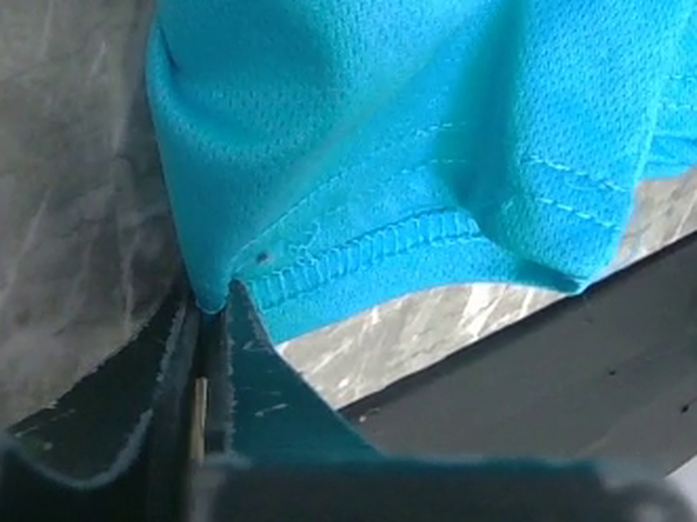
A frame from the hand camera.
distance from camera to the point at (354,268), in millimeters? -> 163 mm
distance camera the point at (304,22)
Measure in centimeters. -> 10.9 cm
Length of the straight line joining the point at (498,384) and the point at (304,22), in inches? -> 6.1 in
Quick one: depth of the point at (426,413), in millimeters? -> 224 mm
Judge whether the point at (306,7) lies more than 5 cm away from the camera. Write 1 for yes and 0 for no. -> 1
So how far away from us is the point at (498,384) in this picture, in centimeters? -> 24.2 cm
